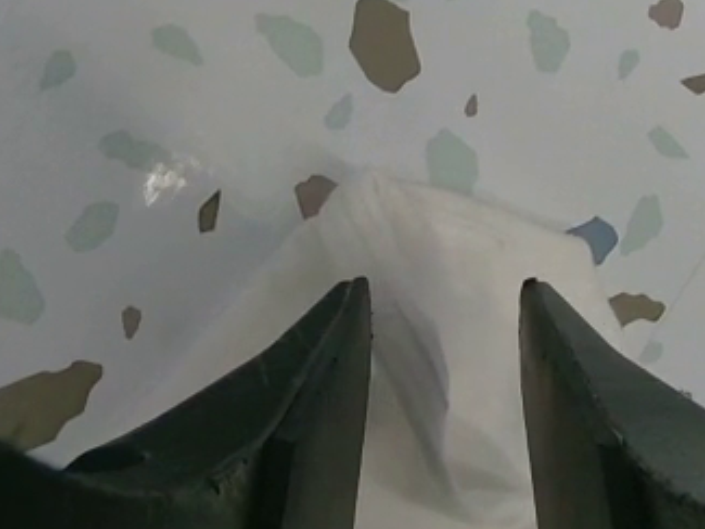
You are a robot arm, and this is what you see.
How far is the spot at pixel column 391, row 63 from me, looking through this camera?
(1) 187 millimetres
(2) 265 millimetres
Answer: 1
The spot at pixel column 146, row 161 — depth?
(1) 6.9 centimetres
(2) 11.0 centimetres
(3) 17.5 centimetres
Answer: 3
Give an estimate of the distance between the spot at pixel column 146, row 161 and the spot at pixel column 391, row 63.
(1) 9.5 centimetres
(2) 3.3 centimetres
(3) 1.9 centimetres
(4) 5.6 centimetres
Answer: 4
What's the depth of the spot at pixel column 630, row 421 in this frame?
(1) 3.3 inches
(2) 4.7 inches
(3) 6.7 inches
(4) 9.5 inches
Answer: 1
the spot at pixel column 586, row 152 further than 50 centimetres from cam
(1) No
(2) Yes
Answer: 1
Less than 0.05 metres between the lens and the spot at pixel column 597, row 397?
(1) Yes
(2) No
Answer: 2
